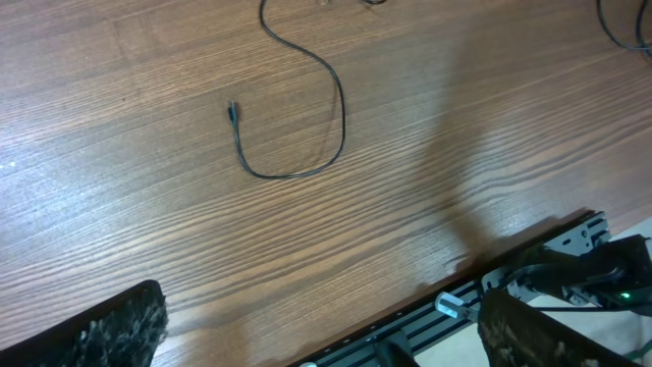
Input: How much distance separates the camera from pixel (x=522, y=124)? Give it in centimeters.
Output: approx. 49.3 cm
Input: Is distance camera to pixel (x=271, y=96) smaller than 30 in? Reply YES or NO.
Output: YES
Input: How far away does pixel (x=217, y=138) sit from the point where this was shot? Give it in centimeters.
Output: approx. 39.2 cm
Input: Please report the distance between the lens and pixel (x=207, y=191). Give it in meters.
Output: approx. 0.391 m
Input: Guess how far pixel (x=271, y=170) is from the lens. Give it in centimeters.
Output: approx. 40.8 cm
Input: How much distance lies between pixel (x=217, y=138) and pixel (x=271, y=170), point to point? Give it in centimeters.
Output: approx. 7.4 cm
